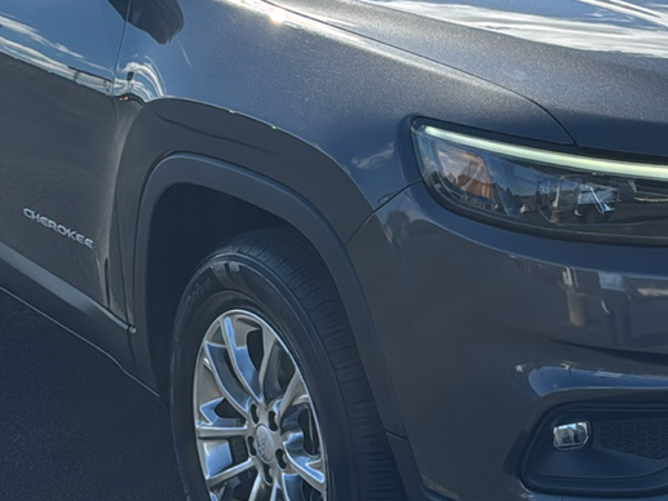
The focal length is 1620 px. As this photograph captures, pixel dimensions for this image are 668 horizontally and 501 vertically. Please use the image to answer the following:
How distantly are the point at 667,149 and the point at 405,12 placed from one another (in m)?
0.70

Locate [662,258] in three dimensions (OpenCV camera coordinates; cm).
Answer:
(52, 2, 257)

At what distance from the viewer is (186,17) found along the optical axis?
3401 mm

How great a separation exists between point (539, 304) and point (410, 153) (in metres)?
0.36

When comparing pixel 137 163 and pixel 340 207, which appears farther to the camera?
pixel 137 163

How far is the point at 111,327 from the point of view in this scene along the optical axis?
381 cm

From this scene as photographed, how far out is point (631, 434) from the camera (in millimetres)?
2681

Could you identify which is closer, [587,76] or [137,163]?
[587,76]

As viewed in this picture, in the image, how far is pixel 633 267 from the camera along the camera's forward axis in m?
2.57

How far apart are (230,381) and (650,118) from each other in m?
1.15

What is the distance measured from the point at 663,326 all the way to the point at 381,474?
64 centimetres

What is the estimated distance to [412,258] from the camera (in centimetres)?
273

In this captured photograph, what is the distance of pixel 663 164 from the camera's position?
2.60 metres

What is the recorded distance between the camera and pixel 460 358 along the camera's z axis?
8.87ft

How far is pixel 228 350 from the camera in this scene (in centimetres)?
334

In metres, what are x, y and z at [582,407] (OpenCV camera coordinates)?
(0.40, 0.26, 2.64)

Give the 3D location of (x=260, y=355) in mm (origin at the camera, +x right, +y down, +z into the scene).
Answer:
(-142, 207, 3277)

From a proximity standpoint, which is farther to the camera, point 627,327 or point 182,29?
point 182,29

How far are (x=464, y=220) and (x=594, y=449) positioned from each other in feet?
1.44

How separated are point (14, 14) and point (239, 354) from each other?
3.92ft

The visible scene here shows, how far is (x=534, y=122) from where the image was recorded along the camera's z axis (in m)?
2.65
